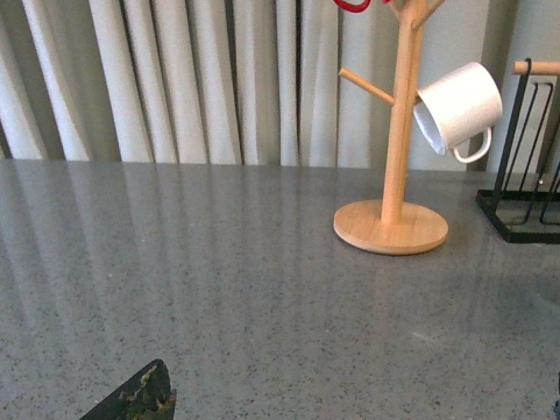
How far do the fingertips need to slide left or right to match up with the small white mug near column 460, row 105? Roughly is fine.
Relative to the jaws, the side-to-side position of the small white mug near column 460, row 105 is 5 inches right.
the depth at the small white mug near column 460, row 105? Roughly is fine.
The small white mug near column 460, row 105 appears at a camera distance of 17 inches.
